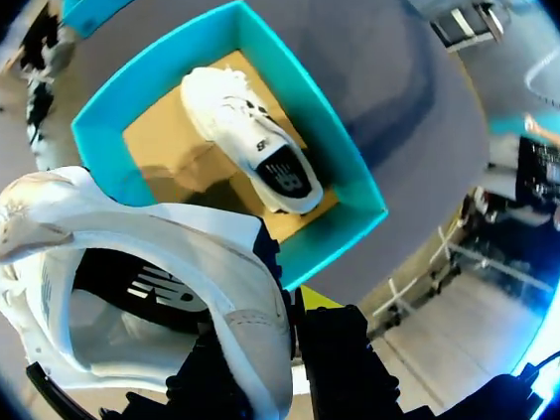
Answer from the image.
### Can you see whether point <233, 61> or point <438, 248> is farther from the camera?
Point <438, 248>

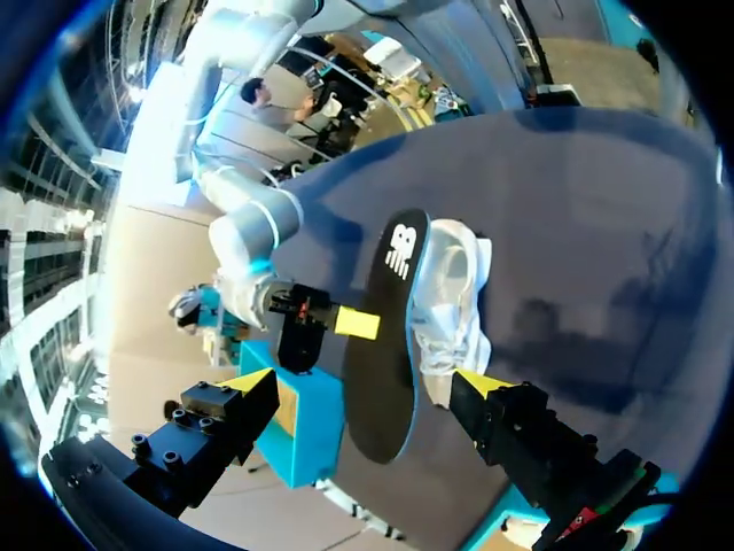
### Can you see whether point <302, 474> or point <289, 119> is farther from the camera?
Point <289, 119>

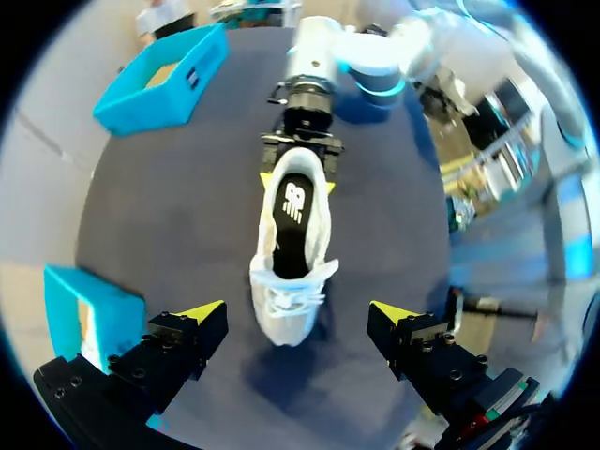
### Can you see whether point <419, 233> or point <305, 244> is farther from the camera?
Point <419, 233>

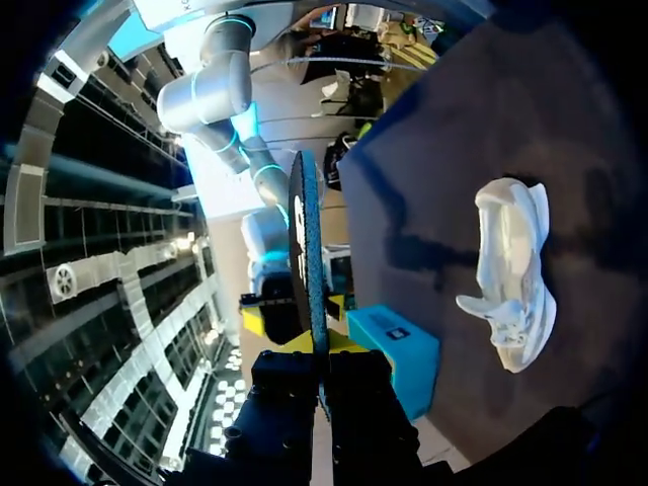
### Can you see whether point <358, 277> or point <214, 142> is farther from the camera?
Point <358, 277>

